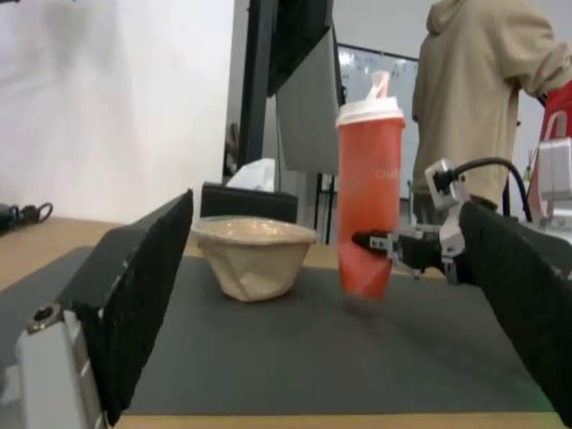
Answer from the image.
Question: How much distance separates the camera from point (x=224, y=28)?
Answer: approximately 0.83 m

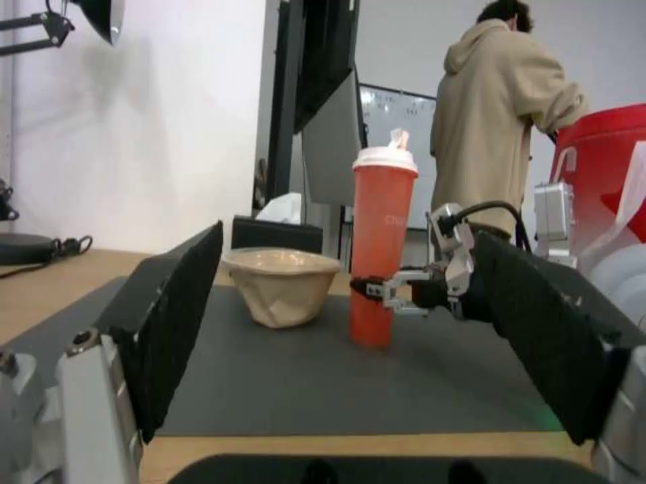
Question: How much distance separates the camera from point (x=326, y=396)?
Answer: approximately 0.31 m

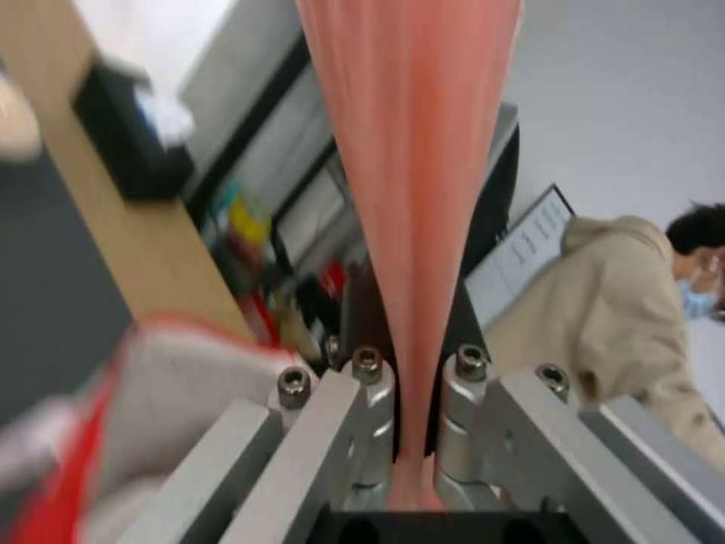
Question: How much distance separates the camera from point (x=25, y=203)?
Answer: approximately 0.55 m

